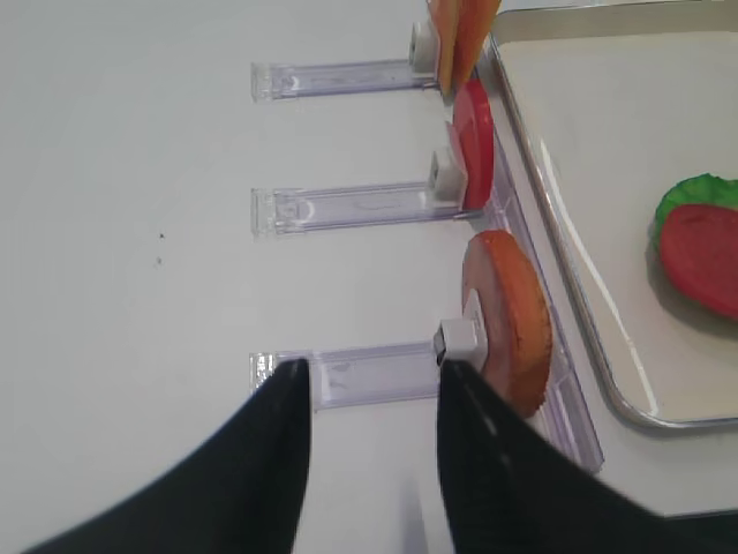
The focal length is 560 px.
If I'm looking through this camera, how far away is the tomato slice at x=473, y=128?
34.3 cm
Out of the spot at pixel x=231, y=464 and the spot at pixel x=446, y=27, which one is the farther away?
the spot at pixel x=446, y=27
From where the camera sits, does the spot at pixel x=363, y=391 lie nearer than the spot at pixel x=23, y=185?
yep
Looking at this photo, would you say the spot at pixel x=384, y=115 is nearer to the camera than the spot at pixel x=323, y=256?
nope
How far away does the spot at pixel x=471, y=214 sit from the point where this was shot?
39.7 cm
